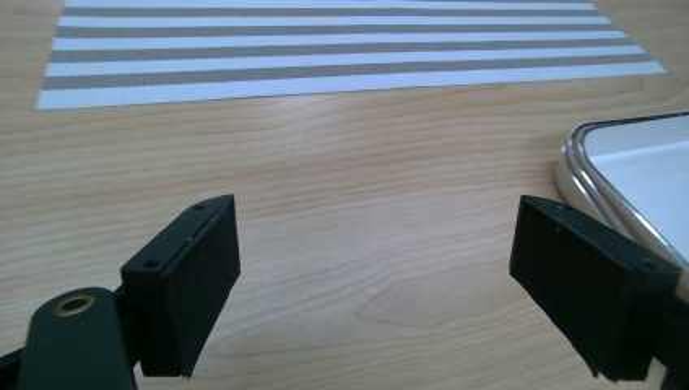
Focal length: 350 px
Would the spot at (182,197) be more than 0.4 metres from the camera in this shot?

No.

